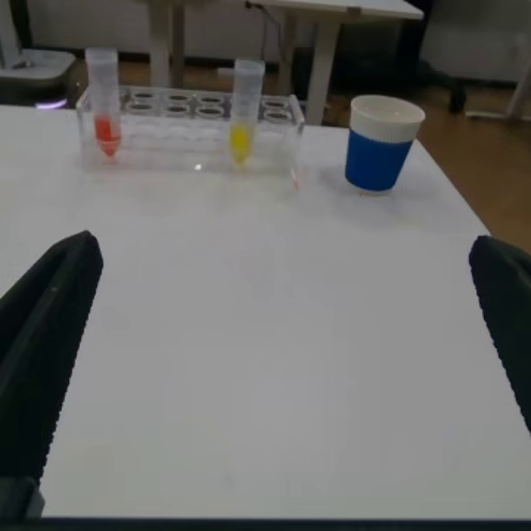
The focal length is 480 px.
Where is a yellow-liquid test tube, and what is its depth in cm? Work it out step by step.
Location: (248, 67)
Opposite edges: (236, 162), (250, 60)
Apparent size = √((250 − 236)² + (162 − 60)²) = 103 px
True size ≈ 11.0 cm
Distance = focal length × true size ÷ apparent size = 480 × 11.0 ÷ 103 = 51.3 cm
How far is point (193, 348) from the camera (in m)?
0.348
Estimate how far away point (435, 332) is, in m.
0.382
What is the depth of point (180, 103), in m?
0.558
